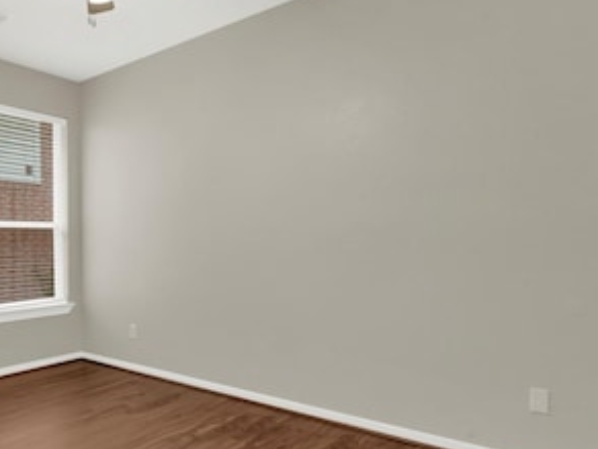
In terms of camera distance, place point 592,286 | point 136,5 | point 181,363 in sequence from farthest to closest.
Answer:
point 181,363
point 136,5
point 592,286

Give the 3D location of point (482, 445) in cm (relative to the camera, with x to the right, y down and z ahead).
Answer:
(88, 116, 293)

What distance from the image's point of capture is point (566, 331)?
280cm

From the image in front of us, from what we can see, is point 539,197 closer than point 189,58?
Yes

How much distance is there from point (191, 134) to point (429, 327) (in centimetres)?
217

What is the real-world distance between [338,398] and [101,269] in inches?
95.0

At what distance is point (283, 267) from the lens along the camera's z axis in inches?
140

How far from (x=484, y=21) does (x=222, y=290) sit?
2255mm

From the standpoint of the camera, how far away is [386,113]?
10.6ft

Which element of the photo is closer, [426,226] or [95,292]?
[426,226]

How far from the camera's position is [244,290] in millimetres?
3688

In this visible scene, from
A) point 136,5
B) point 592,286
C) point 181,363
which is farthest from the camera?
point 181,363

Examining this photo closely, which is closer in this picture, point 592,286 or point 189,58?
point 592,286

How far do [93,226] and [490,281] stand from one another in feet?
10.6

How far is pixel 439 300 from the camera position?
10.1 feet

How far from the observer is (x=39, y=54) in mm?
3827

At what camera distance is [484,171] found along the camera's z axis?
2.98 metres

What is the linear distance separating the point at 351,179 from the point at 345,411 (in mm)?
1433

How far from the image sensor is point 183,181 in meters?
3.96

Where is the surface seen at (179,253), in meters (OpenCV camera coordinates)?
(-0.99, 0.23, 3.97)

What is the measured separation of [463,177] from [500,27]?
0.75 metres

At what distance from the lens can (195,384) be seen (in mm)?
3838

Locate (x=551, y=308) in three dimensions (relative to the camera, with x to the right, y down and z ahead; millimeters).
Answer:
(1126, 414, 2827)
